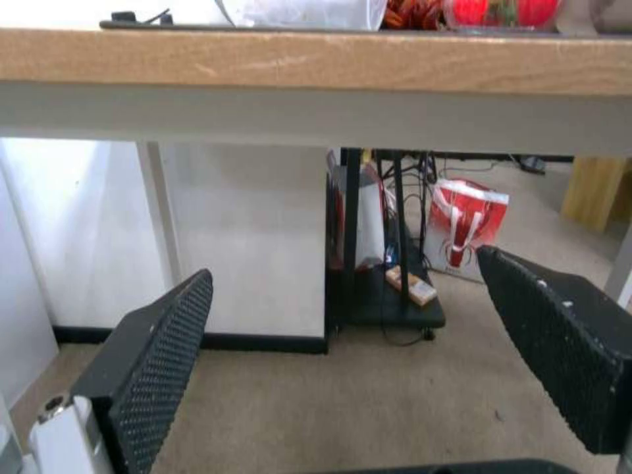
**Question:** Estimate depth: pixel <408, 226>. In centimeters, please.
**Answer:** ~163.8 cm

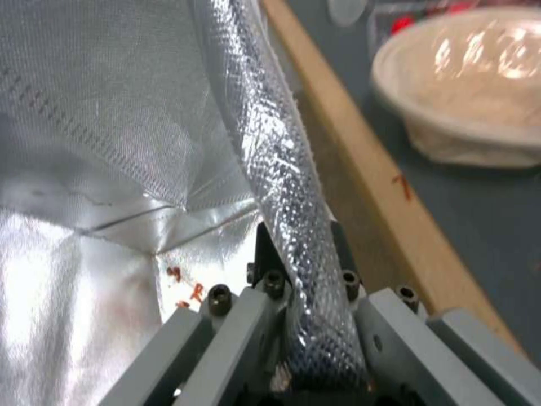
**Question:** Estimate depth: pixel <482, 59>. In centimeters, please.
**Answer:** ~26.2 cm

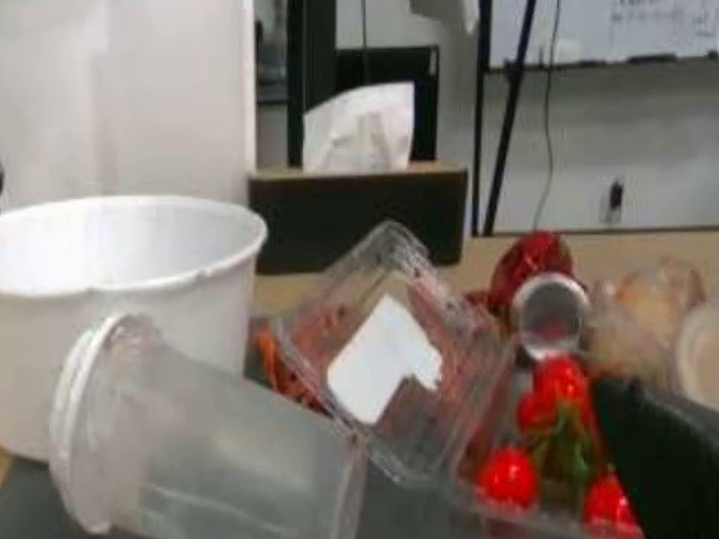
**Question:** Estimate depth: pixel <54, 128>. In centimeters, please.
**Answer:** ~78.8 cm

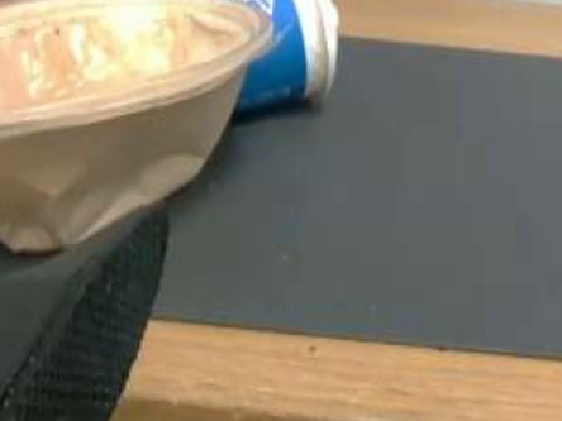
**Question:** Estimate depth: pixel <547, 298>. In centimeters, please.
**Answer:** ~25.3 cm

